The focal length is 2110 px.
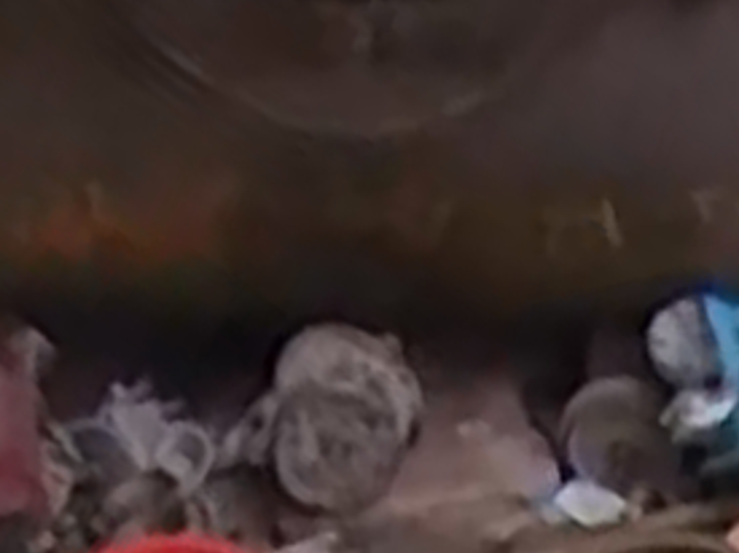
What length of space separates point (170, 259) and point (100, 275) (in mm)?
59

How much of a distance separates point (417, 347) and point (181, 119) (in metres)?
0.286

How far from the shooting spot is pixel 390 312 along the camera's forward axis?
183.2cm

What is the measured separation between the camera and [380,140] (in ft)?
5.829

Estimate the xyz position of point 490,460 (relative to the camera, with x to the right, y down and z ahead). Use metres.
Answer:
(0.102, 0.155, 1.792)

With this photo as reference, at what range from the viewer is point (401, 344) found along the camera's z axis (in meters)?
1.815

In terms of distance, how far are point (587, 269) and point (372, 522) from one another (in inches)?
10.42

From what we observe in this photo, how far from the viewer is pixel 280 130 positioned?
72.93 inches

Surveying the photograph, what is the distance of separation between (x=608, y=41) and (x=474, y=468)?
37.6 cm

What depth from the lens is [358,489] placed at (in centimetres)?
171.5

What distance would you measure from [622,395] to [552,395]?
13.8cm

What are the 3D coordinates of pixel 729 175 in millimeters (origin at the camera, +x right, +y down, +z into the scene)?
(282, -79, 1645)

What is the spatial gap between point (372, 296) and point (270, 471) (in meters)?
0.180

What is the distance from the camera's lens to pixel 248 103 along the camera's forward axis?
6.055 feet

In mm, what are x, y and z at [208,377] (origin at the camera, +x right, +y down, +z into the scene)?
(-133, 84, 1801)

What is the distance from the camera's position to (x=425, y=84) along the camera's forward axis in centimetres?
175.0

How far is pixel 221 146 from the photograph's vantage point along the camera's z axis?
185.7 centimetres

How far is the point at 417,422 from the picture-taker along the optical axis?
1781 millimetres
